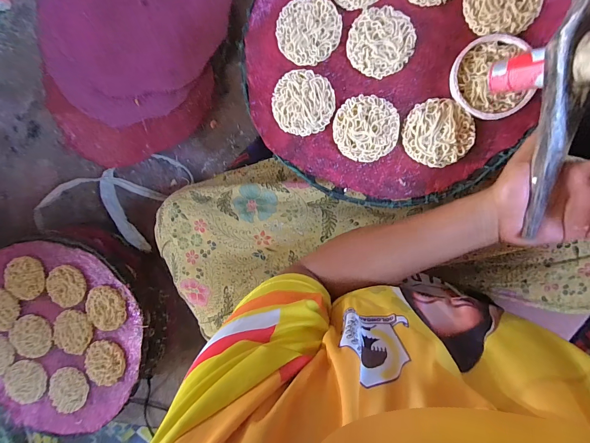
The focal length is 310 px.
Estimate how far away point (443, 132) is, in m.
0.346
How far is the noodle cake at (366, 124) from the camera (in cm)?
36.7
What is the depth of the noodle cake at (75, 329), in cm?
54.6
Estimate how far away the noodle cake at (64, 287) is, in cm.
54.1
